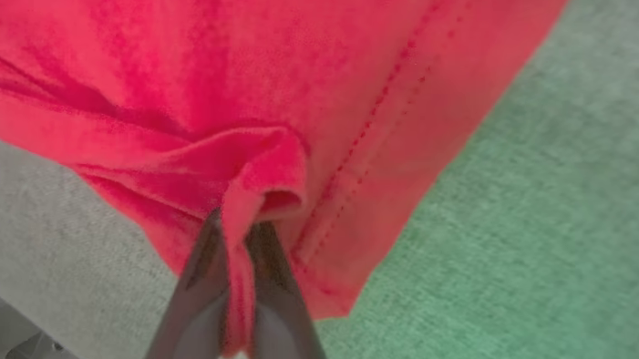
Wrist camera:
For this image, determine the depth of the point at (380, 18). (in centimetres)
Roughly 8.2 centimetres from the viewpoint.

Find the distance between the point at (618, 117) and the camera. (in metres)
About 0.085 metres.

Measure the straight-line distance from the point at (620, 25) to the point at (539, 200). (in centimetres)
3.3 centimetres

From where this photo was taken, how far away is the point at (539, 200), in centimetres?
Approximately 9.4 centimetres.

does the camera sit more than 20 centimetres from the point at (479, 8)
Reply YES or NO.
NO

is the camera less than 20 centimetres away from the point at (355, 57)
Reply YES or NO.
YES

